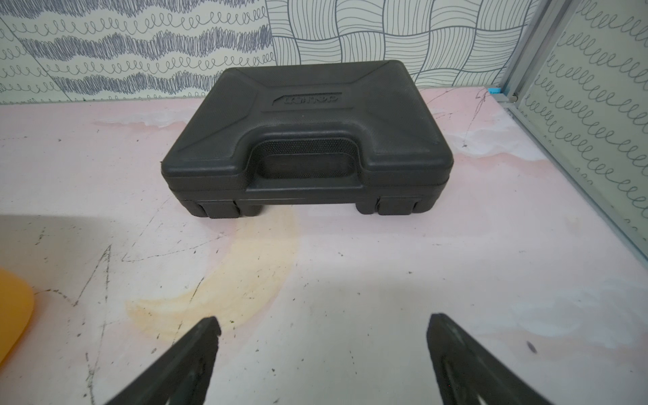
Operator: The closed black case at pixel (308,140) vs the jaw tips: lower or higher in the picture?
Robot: The closed black case at pixel (308,140) is higher in the picture.
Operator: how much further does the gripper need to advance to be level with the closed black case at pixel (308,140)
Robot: Roughly 14.8 cm ahead of the tips.
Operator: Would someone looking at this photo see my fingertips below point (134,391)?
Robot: No.
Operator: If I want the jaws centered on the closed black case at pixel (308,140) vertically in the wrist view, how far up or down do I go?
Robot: You need 3.9 cm up.
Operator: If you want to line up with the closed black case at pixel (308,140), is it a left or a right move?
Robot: For the closed black case at pixel (308,140), it's left.
